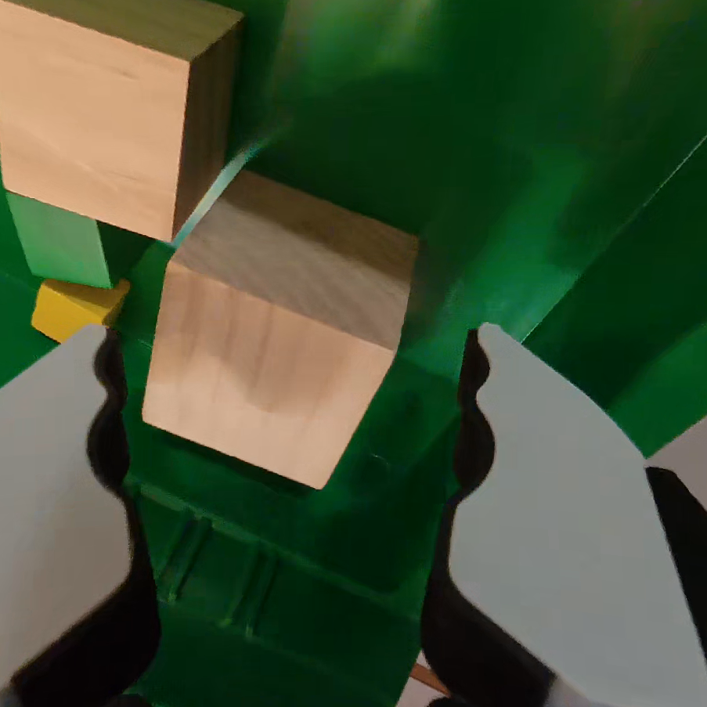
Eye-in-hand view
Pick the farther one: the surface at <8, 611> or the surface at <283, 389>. surface at <283, 389>
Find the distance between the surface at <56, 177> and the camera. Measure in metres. 0.130
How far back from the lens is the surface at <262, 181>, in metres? 0.163
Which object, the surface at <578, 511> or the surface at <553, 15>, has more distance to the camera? surface at <553, 15>
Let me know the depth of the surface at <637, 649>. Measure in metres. 0.066
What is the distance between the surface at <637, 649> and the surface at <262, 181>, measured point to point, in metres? 0.133
